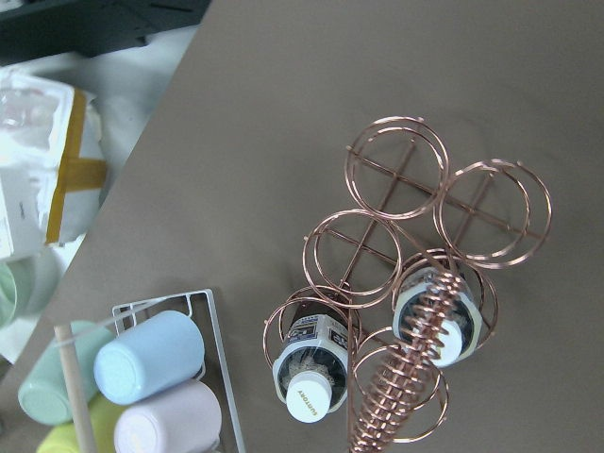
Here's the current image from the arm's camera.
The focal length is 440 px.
Range to the basket at 402,377?
Options: 17.9 in | 11.8 in
-> 11.8 in
From this vantage point, how far off is the surface at 586,225?
Options: 30.7 in | 17.3 in
-> 17.3 in
closest to cam between the surface at 488,19 and the surface at 116,323?
Options: the surface at 488,19 | the surface at 116,323
-> the surface at 488,19
